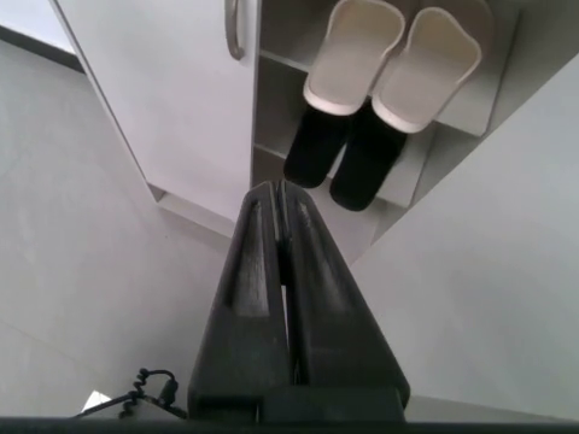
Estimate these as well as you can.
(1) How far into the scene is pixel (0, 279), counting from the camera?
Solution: 921 mm.
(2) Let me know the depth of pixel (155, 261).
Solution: 952 mm.
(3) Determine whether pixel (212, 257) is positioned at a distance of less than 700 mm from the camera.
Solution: No.
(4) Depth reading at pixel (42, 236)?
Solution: 958 mm.
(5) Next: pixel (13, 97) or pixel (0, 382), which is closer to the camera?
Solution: Pixel (0, 382).
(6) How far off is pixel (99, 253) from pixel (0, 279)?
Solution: 260 mm.
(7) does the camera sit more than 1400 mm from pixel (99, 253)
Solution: No.
